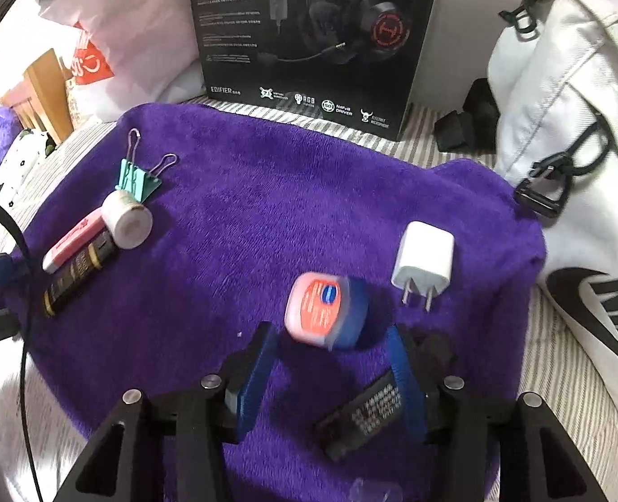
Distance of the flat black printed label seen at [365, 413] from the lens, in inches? 4.0 in
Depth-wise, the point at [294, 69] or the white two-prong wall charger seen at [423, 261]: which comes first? The white two-prong wall charger seen at [423, 261]
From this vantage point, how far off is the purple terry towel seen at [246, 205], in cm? 17.4 cm
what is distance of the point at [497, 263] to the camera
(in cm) 12.8 cm
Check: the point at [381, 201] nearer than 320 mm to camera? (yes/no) Yes
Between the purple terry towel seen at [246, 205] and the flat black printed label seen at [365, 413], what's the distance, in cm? 13.9 cm
